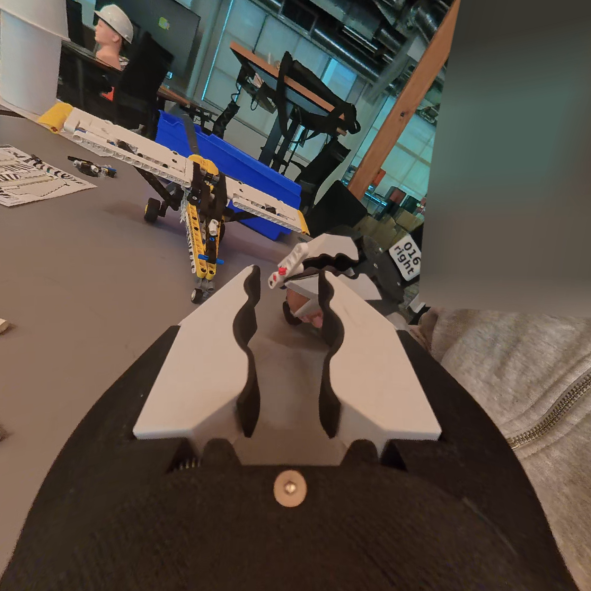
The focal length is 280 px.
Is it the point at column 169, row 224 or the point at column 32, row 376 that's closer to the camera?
The point at column 32, row 376

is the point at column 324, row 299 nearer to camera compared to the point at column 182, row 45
Yes

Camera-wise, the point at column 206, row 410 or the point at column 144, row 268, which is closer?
The point at column 206, row 410

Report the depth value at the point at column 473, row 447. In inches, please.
2.4 inches

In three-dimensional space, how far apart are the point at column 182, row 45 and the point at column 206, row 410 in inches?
260.8 inches

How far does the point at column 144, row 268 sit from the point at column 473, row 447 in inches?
11.8 inches

